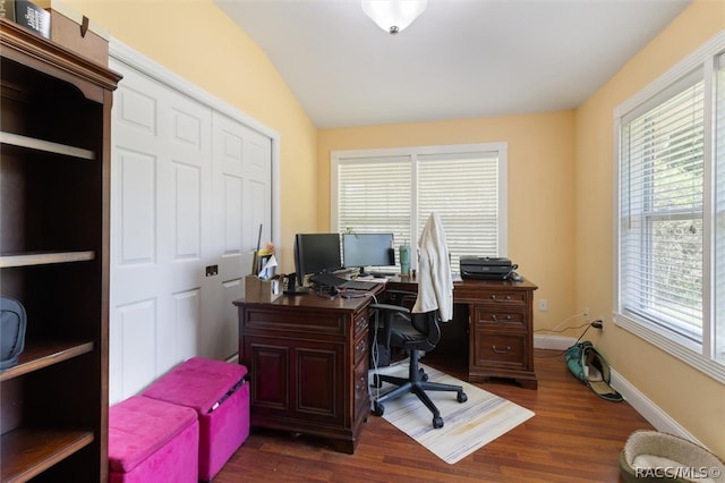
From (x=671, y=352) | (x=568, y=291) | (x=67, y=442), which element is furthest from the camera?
(x=568, y=291)

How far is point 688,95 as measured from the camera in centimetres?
189

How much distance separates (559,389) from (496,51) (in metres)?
2.63

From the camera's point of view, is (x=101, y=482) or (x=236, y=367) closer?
(x=101, y=482)

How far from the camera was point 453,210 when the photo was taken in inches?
140

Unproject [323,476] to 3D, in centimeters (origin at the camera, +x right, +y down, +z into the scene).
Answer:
(-19, 116, 165)

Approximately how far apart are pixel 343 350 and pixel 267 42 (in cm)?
238

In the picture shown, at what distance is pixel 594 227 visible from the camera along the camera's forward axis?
9.56ft

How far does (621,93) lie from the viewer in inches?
99.1

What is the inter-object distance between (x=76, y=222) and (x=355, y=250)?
216 cm

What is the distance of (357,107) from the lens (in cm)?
337

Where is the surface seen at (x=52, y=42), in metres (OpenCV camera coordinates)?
(-0.83, -0.54, 0.91)

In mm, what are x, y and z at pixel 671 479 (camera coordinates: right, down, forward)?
(1328, 1021, 1445)

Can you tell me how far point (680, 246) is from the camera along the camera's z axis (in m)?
1.96

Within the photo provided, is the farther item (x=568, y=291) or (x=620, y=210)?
(x=568, y=291)

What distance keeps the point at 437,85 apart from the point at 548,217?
168 cm

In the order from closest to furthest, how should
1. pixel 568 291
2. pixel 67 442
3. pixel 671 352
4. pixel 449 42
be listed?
pixel 67 442 → pixel 671 352 → pixel 449 42 → pixel 568 291

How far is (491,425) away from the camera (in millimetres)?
2094

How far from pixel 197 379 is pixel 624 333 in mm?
2876

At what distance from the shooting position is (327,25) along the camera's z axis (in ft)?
7.93

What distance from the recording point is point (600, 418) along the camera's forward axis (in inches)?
85.3

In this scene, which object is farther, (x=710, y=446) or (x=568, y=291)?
(x=568, y=291)

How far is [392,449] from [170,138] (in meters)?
2.16
